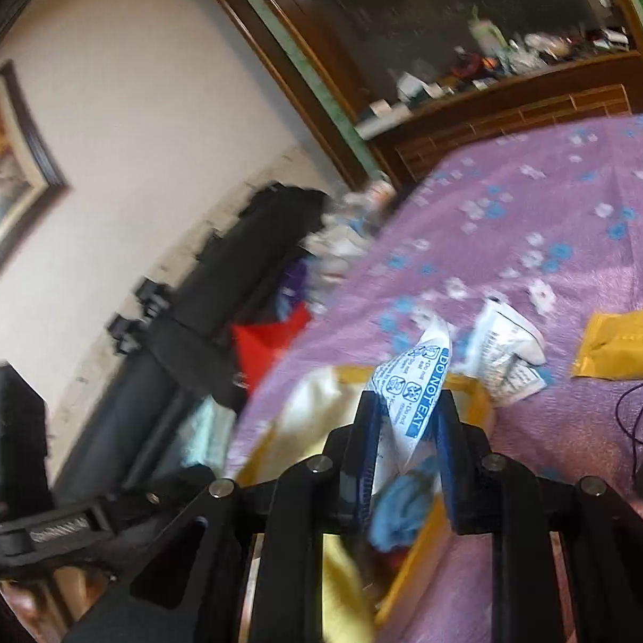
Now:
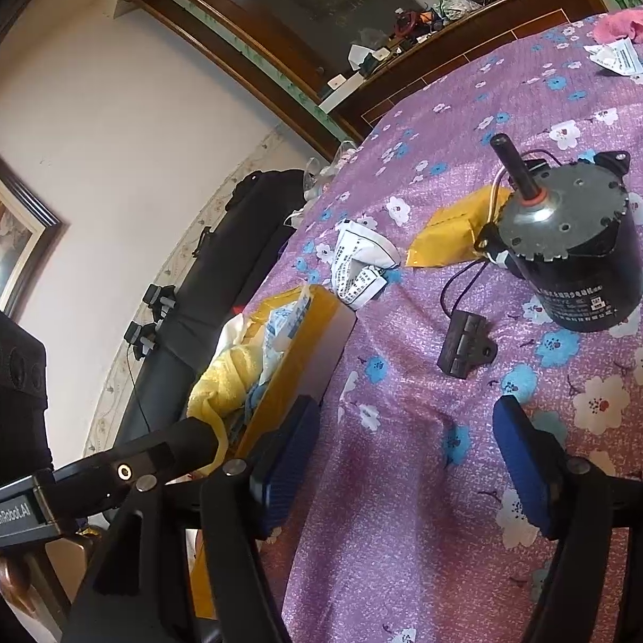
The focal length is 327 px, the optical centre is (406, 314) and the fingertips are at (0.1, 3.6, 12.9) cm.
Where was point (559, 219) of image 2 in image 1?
out of view
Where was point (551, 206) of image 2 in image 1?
out of view
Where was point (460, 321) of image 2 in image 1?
out of view
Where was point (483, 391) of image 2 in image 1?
out of view
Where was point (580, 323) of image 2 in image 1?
out of view
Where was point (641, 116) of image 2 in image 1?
out of view
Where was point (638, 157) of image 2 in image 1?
out of view
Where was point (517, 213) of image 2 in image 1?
out of view
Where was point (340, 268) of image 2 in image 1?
[493, 360]
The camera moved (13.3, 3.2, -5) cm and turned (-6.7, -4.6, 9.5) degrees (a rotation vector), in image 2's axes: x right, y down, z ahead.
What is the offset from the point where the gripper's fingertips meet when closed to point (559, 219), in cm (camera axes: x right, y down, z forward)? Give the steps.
In image 1: out of view, so can't triangulate
Depth by eye ~ 11.0 cm
Right of the camera ~ 5.8 cm
Down from the camera ~ -3.6 cm
From the fingertips = (right, down, depth) - fingertips = (5.8, -3.6, 11.0) - (0.1, 3.6, 12.9) = (5.7, -7.2, -1.9) cm
Between the fingers? no
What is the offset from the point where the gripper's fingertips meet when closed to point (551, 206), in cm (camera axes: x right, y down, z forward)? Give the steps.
In image 1: out of view, so can't triangulate
Depth by eye ~ 11.4 cm
Right of the camera ~ 5.7 cm
Down from the camera ~ -4.2 cm
From the fingertips = (right, down, depth) - fingertips = (5.7, -4.2, 11.4) - (0.1, 3.6, 12.9) = (5.6, -7.8, -1.5) cm
Between the fingers? no
